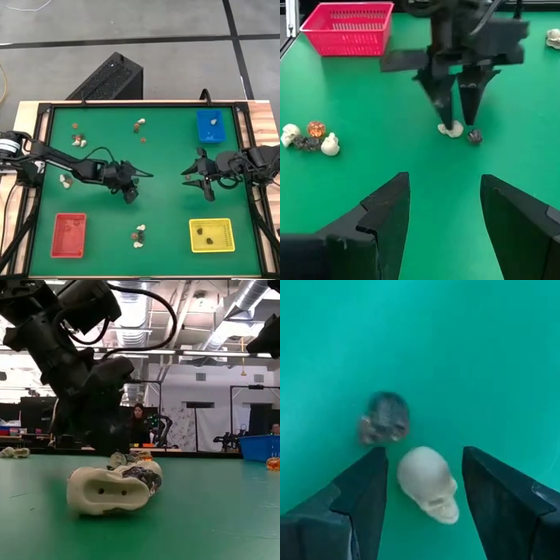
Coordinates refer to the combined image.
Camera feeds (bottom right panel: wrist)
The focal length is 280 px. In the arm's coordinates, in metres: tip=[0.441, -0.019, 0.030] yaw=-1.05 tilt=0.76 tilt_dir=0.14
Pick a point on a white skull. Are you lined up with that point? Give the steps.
White skull: at (428, 484)
Going straight down, the gripper lands at: (424, 460)
Error right in the picture: about 0.000 m
Error up in the picture: about -0.009 m
Picture right, in the arm's axes = (cos(yaw), sin(yaw)) = (cos(-1.05), sin(-1.05)) = (0.498, -0.867)
Picture up, in the arm's axes = (-sin(yaw), cos(yaw)) = (0.867, 0.498)
Move = error right * picture right + error up * picture up = 0.000 * (0.498, -0.867) + (-0.009) * (0.867, 0.498) = (-0.008, -0.004) m
Goal = tip + move = (0.441, -0.019) + (-0.008, -0.004) = (0.433, -0.023) m
Distance to move = sqrt((-0.008)^2 + (-0.004)^2) = 0.009 m
Lined up (within 0.02 m)? 0.009 < 0.02, so yes
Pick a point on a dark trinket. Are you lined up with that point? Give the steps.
Dark trinket: at (385, 418)
Going straight down, the gripper lands at: (424, 460)
Error right in the picture: about -0.015 m
Error up in the picture: about 0.016 m
Picture right, in the arm's axes = (cos(yaw), sin(yaw)) = (cos(-1.05), sin(-1.05)) = (0.498, -0.867)
Picture up, in the arm's axes = (-sin(yaw), cos(yaw)) = (0.867, 0.498)
Move = error right * picture right + error up * picture up = -0.015 * (0.498, -0.867) + 0.016 * (0.867, 0.498) = (0.006, 0.021) m
Goal = tip + move = (0.441, -0.019) + (0.006, 0.021) = (0.447, 0.002) m
Distance to move = sqrt(0.006^2 + 0.021^2) = 0.022 m
Lined up (within 0.02 m)? 0.022 >= 0.02, so no
